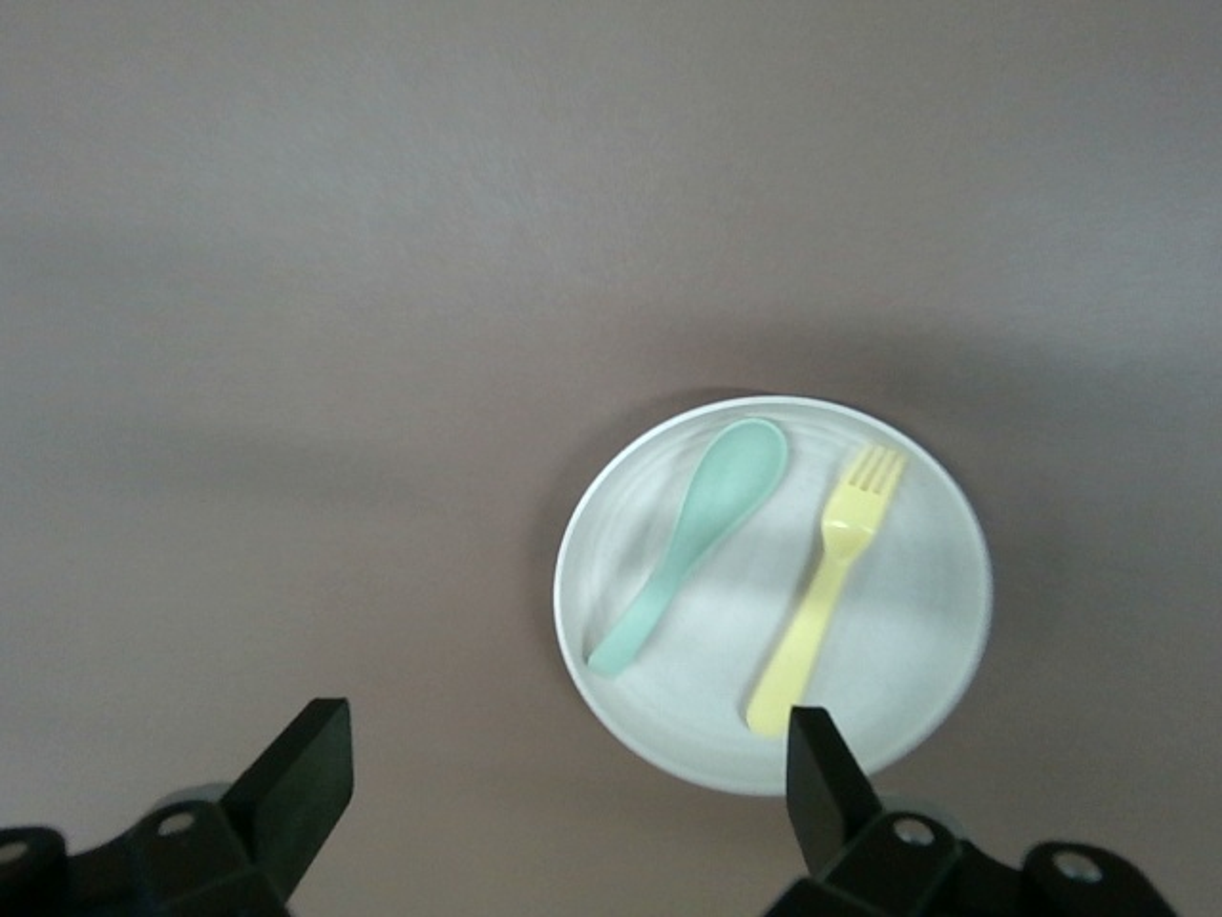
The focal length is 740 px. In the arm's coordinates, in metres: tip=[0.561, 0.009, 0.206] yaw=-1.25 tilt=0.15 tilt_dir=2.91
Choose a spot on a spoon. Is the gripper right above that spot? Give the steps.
Spoon: pixel (739, 469)
Spot straight below the gripper: (628, 505)
Error right in the picture ≈ 0.052 m
Error up in the picture ≈ 0.021 m
Picture right, in the arm's axes = (cos(yaw), sin(yaw)) = (cos(-1.25), sin(-1.25)) = (0.315, -0.949)
Picture up, in the arm's axes = (-sin(yaw), cos(yaw)) = (0.949, 0.315)
Move = error right × picture right + error up × picture up = 0.052 × (0.315, -0.949) + 0.021 × (0.949, 0.315) = (0.036, -0.043) m
New position = tip + move = (0.561, 0.009) + (0.036, -0.043) = (0.597, -0.034) m
Length of the move = √(0.036² + (-0.043)²) = 0.056 m
Lined up (within 0.02 m)? 0.056 ≥ 0.02, so no
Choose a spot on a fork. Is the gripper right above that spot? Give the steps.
Fork: pixel (854, 511)
Spot straight below the gripper: (628, 505)
Error right in the picture ≈ 0.106 m
Error up in the picture ≈ -0.001 m
Picture right, in the arm's axes = (cos(yaw), sin(yaw)) = (cos(-1.25), sin(-1.25)) = (0.315, -0.949)
Picture up, in the arm's axes = (-sin(yaw), cos(yaw)) = (0.949, 0.315)
Move = error right × picture right + error up × picture up = 0.106 × (0.315, -0.949) + (-0.001) × (0.949, 0.315) = (0.032, -0.101) m
New position = tip + move = (0.561, 0.009) + (0.032, -0.101) = (0.593, -0.092) m
Length of the move = √(0.032² + (-0.101)²) = 0.106 m
Lined up (within 0.02 m)? 0.106 ≥ 0.02, so no
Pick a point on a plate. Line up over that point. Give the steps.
Plate: pixel (905, 639)
Spot straight below the gripper: (628, 505)
Error right in the picture ≈ 0.136 m
Error up in the picture ≈ -0.067 m
Picture right, in the arm's axes = (cos(yaw), sin(yaw)) = (cos(-1.25), sin(-1.25)) = (0.315, -0.949)
Picture up, in the arm's axes = (-sin(yaw), cos(yaw)) = (0.949, 0.315)
Move = error right × picture right + error up × picture up = 0.136 × (0.315, -0.949) + (-0.067) × (0.949, 0.315) = (-0.021, -0.150) m
New position = tip + move = (0.561, 0.009) + (-0.021, -0.150) = (0.540, -0.141) m
Length of the move = √((-0.021)² + (-0.150)²) = 0.151 m
Lined up before the move (within 0.02 m)? 0.151 ≥ 0.02, so no
